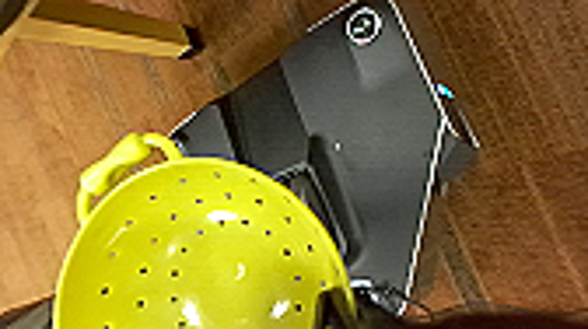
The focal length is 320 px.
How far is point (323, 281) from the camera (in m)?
0.142
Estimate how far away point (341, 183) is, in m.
0.556
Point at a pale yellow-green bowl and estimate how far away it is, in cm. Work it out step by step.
Location: (201, 253)
Edge pixels: (78, 231), (327, 231)
Size in pixels = 327 - 78 = 249 px
Real size ≈ 10.7 cm
Depth = focal length · real size / size in pixels = 320 · 10.7 / 249 = 13.8 cm
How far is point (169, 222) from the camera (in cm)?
14.7
